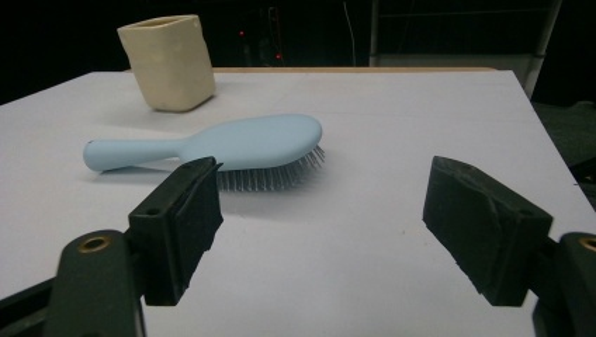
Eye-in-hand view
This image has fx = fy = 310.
Test: the beige cup width greater than 200 millimeters? Yes or no?

No

Give me the width of the brush handle, please. Answer in millimeters. Just the number.

21

Work out whether the brush handle or the beige cup is the more distant one.

beige cup

